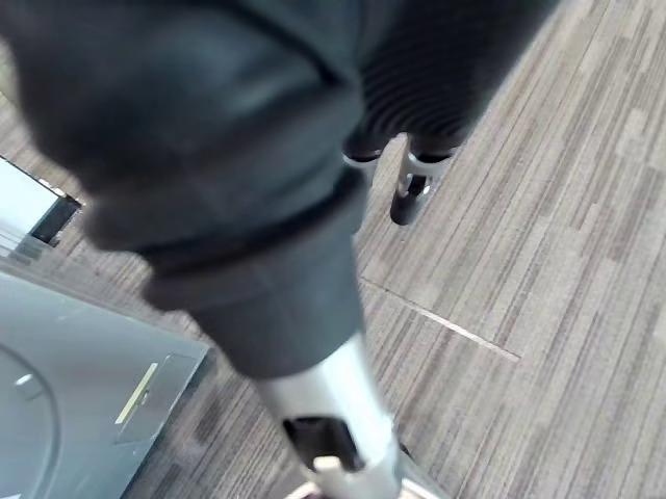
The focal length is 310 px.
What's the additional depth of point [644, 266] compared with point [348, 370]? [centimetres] 48.2
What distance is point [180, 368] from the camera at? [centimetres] 53.8
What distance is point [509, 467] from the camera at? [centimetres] 48.3
